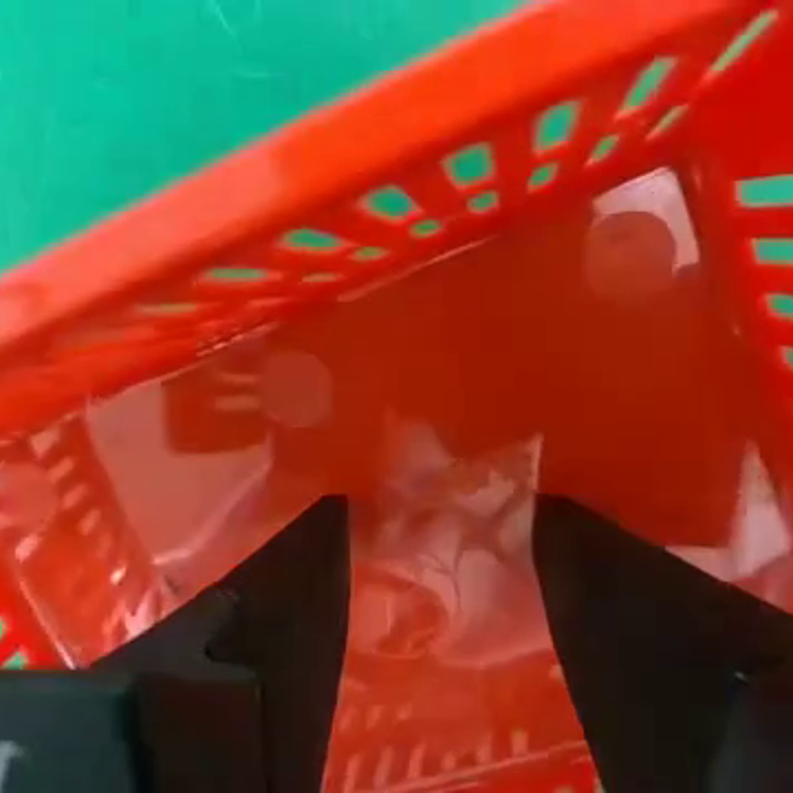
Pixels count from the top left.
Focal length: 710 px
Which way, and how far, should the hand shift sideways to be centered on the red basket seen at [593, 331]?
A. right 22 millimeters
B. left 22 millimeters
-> A.
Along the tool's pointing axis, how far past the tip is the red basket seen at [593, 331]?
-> 7 millimeters
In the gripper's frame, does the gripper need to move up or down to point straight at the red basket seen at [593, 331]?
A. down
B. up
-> B.
